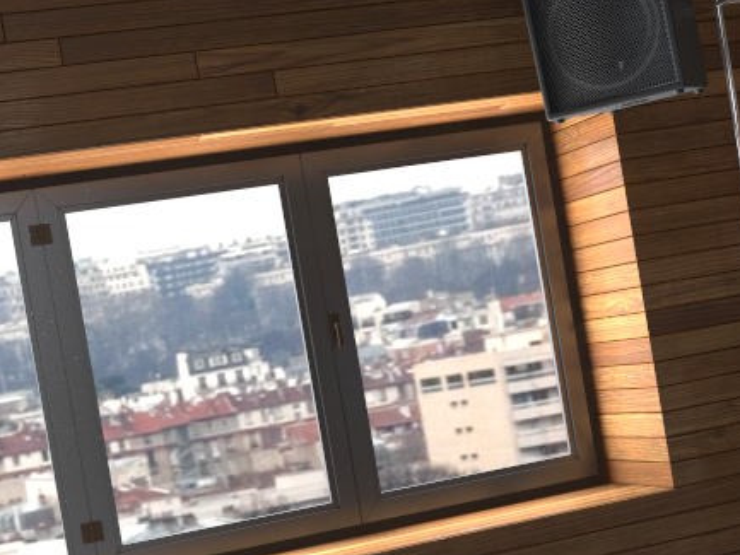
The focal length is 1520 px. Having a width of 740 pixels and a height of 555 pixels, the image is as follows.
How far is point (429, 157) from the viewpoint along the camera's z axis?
221 inches

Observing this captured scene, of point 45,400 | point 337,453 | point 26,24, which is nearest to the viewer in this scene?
point 26,24

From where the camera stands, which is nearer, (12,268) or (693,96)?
(12,268)

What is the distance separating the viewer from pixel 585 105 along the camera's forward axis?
4.87 meters

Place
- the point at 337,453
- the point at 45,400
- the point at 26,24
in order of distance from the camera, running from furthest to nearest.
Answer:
the point at 337,453
the point at 45,400
the point at 26,24

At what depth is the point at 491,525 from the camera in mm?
5119

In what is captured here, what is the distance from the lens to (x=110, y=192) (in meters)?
5.19

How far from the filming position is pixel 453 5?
520 centimetres

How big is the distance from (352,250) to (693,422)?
134cm

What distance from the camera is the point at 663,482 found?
537 centimetres

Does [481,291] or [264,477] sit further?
[481,291]

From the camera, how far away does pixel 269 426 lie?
533 centimetres

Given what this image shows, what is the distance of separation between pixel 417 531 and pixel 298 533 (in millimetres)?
425

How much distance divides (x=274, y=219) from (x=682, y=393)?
156cm

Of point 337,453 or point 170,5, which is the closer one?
point 170,5

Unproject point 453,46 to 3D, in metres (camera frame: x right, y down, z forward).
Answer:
(0.28, -0.77, 5.18)

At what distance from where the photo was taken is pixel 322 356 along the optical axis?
5.40 metres

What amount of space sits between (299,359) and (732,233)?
159 cm

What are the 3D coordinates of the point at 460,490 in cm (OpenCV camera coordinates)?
(33, 78, 553)

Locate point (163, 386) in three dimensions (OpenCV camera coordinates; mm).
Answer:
(-717, 379, 5210)

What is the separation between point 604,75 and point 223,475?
6.09ft

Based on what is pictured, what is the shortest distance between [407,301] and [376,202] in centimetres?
38

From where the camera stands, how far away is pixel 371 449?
214 inches
